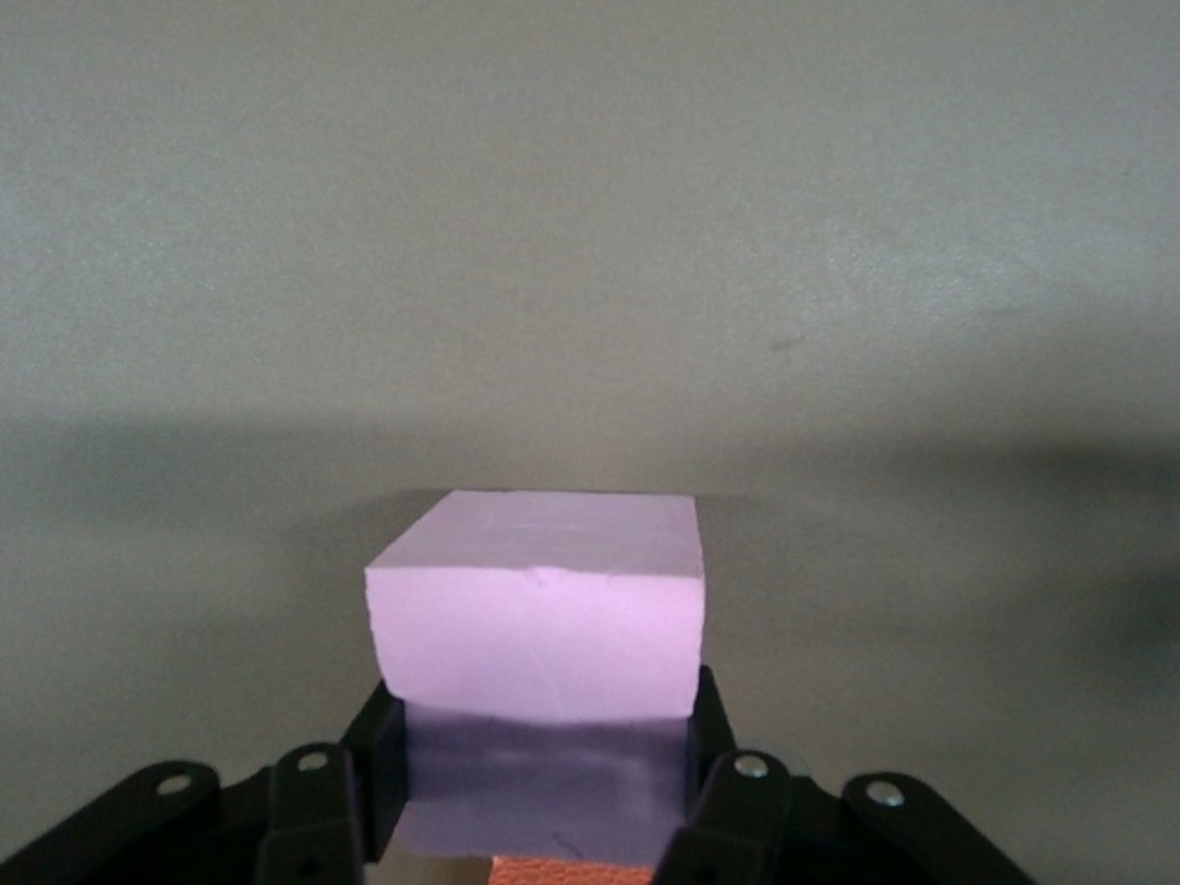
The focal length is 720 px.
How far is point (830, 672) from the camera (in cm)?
22.4
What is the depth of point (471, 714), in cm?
13.5
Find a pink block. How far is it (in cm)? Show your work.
Location: (530, 607)
Edge pixels: (369, 604), (702, 609)
Apparent size = √((702 - 369)² + (609 - 604)²) = 333 px
Physical size ≈ 6.1 cm
Depth = focal length × physical size / apparent size = 720 × 6.1 / 333 = 13.2 cm
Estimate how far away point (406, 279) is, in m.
0.205
